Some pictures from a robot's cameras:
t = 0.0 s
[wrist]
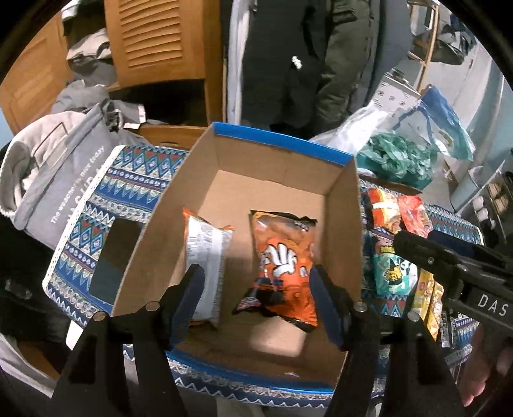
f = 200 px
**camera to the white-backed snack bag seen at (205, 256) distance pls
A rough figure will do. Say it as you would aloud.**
Two hundred twenty-eight millimetres.

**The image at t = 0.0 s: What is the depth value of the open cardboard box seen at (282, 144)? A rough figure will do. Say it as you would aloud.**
Two hundred seventy-nine millimetres.

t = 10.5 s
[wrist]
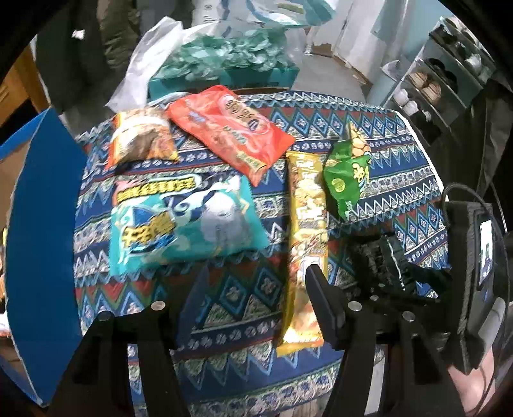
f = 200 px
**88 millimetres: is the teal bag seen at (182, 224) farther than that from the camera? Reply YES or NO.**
YES.

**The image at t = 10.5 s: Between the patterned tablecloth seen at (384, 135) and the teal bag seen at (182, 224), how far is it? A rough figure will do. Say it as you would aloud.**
Three hundred seventy-nine millimetres.

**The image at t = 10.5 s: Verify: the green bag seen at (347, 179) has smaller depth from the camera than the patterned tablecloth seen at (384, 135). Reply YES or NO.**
YES.

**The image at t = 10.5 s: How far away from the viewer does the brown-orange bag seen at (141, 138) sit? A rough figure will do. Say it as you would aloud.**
One hundred sixty-nine millimetres.

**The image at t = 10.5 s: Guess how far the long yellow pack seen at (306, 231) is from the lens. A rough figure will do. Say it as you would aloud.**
One hundred eighty-four millimetres.

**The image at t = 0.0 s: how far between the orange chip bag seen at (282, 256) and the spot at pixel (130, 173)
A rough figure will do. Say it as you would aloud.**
Three hundred sixty-three millimetres.

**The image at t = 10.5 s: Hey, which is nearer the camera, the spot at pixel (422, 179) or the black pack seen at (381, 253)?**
The black pack seen at (381, 253).

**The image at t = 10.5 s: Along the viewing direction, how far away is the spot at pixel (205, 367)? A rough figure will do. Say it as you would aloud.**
One hundred forty-one millimetres.

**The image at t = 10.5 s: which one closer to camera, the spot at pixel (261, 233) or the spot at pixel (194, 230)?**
The spot at pixel (194, 230).

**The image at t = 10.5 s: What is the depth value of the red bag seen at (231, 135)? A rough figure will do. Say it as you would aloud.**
Two hundred fifteen millimetres.

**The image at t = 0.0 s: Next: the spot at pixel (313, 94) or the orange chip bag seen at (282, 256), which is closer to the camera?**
The orange chip bag seen at (282, 256).

